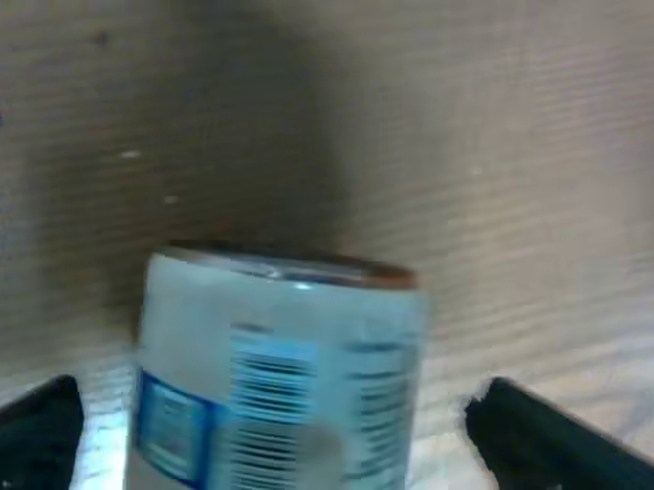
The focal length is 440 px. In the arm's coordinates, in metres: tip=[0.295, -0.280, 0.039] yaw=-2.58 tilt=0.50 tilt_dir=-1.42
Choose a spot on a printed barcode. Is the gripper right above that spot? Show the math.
Printed barcode: pixel (273, 381)
Where the gripper would land: (273, 401)
Offset right in the image ≈ -0.004 m
Offset up in the image ≈ 0.009 m
Image right, in the arm's axes = (cos(yaw), sin(yaw)) = (cos(-2.58), sin(-2.58)) = (-0.846, -0.533)
Image up, in the arm's axes = (-sin(yaw), cos(yaw)) = (0.533, -0.846)
Move = offset right × image right + offset up × image up = -0.004 × (-0.846, -0.533) + 0.009 × (0.533, -0.846) = (0.008, -0.005) m
New position = tip + move = (0.295, -0.280) + (0.008, -0.005) = (0.303, -0.285) m
Distance to move = √(0.008² + (-0.005)²) = 0.009 m
Lined up (within 0.02 m)? 0.009 < 0.02, so yes
